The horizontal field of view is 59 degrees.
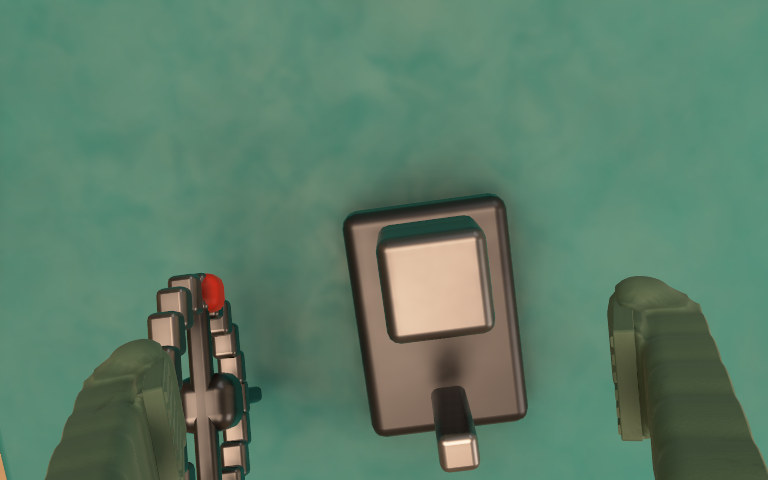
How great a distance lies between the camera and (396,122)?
1.262 feet

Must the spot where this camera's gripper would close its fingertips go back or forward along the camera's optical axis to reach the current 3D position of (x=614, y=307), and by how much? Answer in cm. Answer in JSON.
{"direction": "back", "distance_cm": 2.4}

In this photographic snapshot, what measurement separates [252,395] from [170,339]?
0.115m

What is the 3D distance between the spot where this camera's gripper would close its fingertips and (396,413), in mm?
163

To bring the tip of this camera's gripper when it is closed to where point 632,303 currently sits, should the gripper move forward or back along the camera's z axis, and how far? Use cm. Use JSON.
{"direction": "back", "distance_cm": 2.6}

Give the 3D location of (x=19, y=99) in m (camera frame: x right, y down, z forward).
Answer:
(-0.205, -0.079, 0.386)

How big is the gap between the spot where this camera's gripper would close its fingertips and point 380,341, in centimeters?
14.8

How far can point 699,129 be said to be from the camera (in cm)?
38.2

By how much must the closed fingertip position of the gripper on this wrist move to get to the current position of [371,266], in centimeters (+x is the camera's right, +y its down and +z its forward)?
(-1.0, -2.8, 14.0)

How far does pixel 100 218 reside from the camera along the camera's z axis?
397 mm

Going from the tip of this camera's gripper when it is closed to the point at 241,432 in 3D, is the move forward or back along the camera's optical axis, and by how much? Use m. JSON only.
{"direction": "forward", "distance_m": 0.116}

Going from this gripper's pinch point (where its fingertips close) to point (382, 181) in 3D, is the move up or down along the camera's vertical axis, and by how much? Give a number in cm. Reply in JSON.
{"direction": "up", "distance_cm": 7.5}

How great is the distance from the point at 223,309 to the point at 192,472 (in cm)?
9.4

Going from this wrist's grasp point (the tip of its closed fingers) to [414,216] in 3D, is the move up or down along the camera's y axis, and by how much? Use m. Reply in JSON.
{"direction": "up", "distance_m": 0.055}

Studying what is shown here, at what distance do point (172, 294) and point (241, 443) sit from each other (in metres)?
0.098

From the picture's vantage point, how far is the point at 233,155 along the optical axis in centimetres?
38.9

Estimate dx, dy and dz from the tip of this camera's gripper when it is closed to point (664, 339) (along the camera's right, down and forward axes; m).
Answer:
(0.070, -0.016, -0.051)

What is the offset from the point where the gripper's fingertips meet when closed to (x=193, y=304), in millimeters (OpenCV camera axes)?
(-85, -14, 66)

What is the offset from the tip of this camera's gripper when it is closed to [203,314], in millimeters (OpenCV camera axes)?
(-85, -8, 81)

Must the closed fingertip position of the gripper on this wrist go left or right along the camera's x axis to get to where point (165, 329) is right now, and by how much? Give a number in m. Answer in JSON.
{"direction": "left", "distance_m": 0.089}
